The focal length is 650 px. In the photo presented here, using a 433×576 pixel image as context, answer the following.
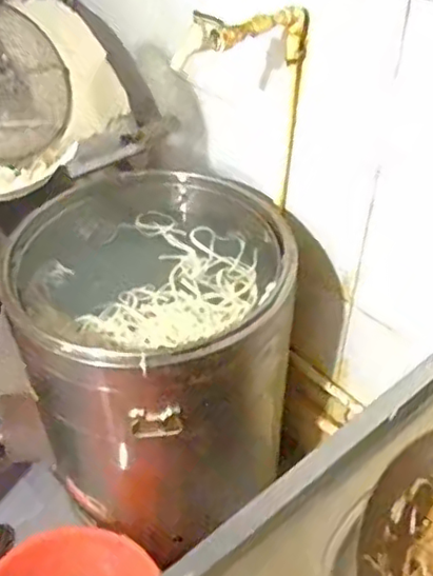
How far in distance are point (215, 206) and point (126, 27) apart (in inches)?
19.80

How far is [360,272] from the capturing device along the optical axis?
1257mm

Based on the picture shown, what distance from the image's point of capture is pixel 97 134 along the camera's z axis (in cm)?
137.9

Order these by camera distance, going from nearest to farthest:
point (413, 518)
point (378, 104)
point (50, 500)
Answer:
point (413, 518)
point (378, 104)
point (50, 500)

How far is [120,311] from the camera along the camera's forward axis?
1181 millimetres

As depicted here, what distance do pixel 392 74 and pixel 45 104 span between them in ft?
1.770

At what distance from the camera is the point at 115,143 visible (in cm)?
141.6

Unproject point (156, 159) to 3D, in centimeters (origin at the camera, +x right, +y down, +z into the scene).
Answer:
(-14.0, -29.8, 149.3)

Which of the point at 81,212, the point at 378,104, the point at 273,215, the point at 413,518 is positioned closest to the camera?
the point at 413,518

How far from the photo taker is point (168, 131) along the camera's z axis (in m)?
1.447

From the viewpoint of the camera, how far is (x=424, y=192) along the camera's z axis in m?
1.121

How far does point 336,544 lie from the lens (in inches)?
31.21

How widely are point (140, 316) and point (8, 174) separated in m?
0.353

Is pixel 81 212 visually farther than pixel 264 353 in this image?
Yes

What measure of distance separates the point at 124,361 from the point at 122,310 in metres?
0.190

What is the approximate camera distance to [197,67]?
1.372 m

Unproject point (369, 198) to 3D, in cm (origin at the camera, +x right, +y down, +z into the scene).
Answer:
(27.2, -16.1, 116.4)

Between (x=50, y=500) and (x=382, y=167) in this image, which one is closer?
(x=382, y=167)

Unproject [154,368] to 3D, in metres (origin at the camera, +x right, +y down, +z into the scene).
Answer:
(-0.095, 0.122, 0.986)

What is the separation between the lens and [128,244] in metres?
1.327

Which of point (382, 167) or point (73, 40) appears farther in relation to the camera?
point (73, 40)

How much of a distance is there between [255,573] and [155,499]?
55.3 cm

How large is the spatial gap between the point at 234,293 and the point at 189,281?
9.1cm
